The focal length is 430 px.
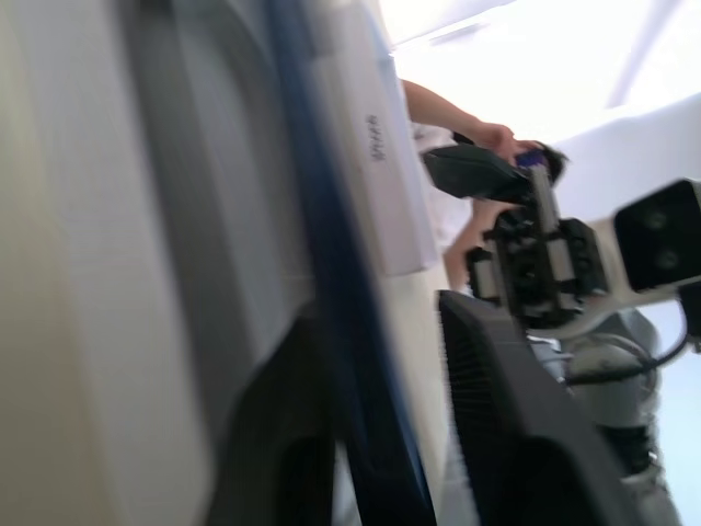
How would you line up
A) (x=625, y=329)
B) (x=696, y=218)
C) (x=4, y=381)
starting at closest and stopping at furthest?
(x=4, y=381)
(x=696, y=218)
(x=625, y=329)

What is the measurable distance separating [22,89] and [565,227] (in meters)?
0.202

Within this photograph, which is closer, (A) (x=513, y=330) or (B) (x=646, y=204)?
(A) (x=513, y=330)

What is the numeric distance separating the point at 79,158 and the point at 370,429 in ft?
0.227

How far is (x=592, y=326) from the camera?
0.644 ft

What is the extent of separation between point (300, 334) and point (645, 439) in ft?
1.092

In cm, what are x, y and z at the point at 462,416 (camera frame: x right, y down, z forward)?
(2.0, 2.6, 7.5)

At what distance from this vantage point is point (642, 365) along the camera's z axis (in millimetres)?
277

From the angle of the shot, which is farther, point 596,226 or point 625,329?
point 625,329

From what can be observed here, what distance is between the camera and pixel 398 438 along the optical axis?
0.073 metres

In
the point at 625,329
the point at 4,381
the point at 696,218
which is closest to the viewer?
the point at 4,381

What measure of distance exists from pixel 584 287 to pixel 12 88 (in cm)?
20.5

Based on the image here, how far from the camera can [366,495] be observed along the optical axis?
2.79 inches

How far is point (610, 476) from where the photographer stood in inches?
2.06

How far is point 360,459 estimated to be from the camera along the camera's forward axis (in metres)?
0.072

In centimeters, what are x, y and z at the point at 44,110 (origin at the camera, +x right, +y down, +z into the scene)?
(-5.2, -2.6, 7.1)

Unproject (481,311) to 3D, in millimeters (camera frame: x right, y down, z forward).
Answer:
(24, 9, 80)

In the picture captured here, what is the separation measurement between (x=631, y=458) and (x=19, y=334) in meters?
0.367

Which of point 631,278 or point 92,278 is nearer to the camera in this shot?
point 92,278

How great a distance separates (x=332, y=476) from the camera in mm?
68

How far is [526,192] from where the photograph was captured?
21.4cm

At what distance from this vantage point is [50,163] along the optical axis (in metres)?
0.071
